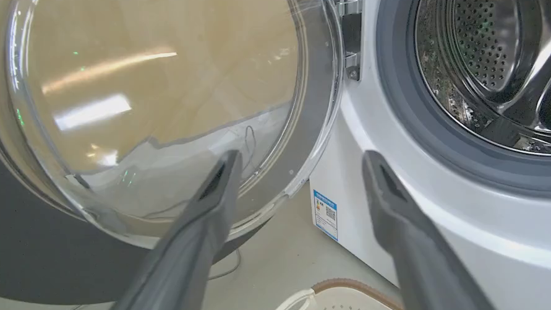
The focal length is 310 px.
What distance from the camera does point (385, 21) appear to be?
0.381 metres

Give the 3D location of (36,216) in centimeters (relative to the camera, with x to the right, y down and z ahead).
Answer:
(-16.9, 4.4, 22.6)

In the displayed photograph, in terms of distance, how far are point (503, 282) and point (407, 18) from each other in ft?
1.209

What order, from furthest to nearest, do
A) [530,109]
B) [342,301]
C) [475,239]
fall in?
[530,109], [342,301], [475,239]

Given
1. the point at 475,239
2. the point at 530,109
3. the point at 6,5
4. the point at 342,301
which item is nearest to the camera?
the point at 6,5

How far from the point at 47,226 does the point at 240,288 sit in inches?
18.90

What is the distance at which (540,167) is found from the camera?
0.315 metres

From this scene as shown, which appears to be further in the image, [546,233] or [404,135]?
[404,135]

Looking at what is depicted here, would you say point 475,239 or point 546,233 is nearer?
point 546,233

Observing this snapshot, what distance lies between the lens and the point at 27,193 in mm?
219

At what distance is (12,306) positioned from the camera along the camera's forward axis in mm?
660

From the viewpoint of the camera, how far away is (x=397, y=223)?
0.244 ft

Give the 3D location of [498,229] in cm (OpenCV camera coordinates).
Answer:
(28.6, 9.6, 37.1)

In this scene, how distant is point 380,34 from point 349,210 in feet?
1.077

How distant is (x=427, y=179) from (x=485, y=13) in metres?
0.426

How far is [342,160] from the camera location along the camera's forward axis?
0.536 m

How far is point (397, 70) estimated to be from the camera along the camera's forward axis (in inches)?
15.89

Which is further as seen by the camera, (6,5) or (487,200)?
(487,200)

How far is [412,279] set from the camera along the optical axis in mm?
66

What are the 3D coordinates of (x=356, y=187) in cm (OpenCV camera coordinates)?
(14.5, 5.8, 53.5)

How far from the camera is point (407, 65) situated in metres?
0.415

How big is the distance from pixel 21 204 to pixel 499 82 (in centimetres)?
79.4

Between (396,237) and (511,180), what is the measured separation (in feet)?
1.178
